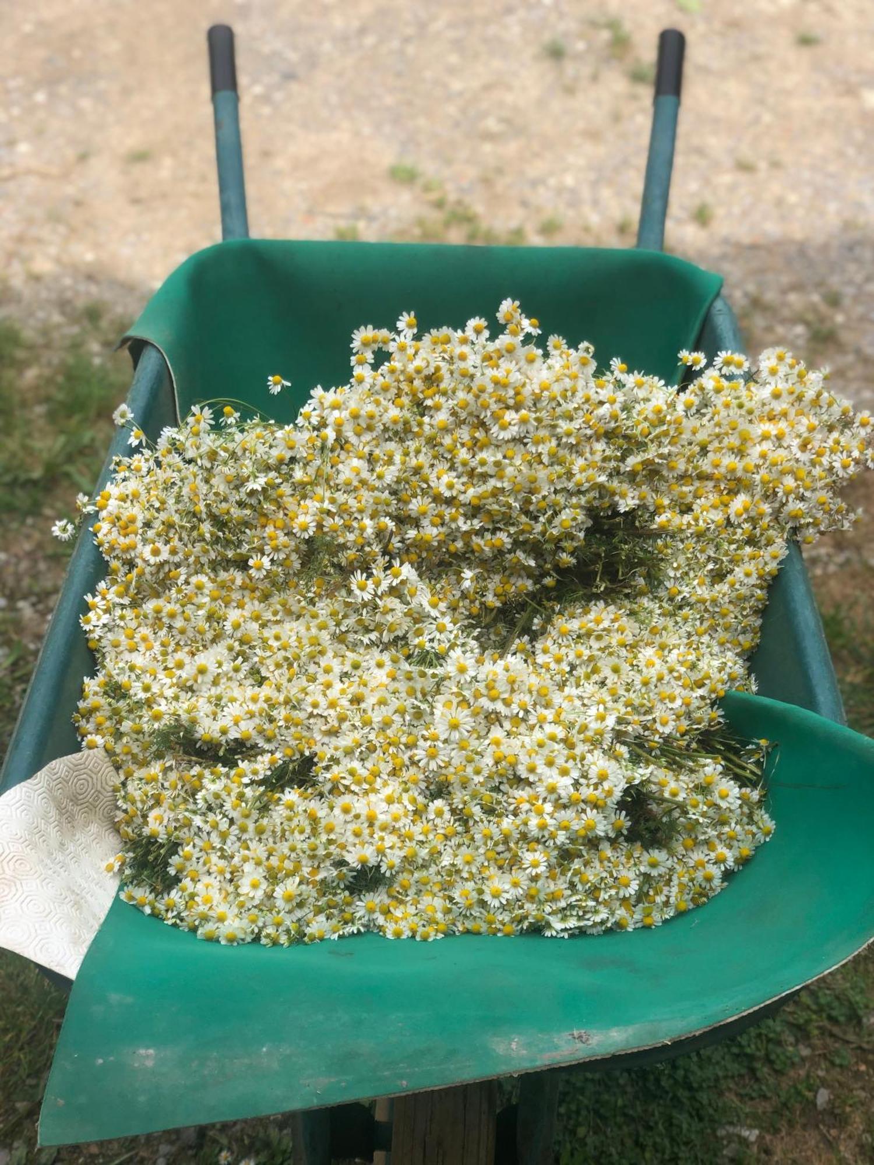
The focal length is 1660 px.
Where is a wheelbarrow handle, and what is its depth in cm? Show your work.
Pixel: (661, 140)
Edge pixels: (649, 249), (675, 28)
Apparent span = √((675 - 649)² + (249 - 28)²) = 223 px
True span ≈ 28.6 cm
Distance from the camera = focal length × true span / apparent span = 1660 × 28.6 / 223 = 212.9 cm
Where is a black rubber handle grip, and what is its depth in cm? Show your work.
Pixel: (221, 58)
Edge pixels: (219, 24), (222, 91)
Apparent span = √((222 - 219)² + (91 - 24)²) = 67 px
True span ≈ 8.7 cm
Distance from the camera = focal length × true span / apparent span = 1660 × 8.7 / 67 = 215.6 cm
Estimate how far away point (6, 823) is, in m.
1.501
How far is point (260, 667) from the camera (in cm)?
164.5
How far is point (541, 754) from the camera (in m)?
1.540
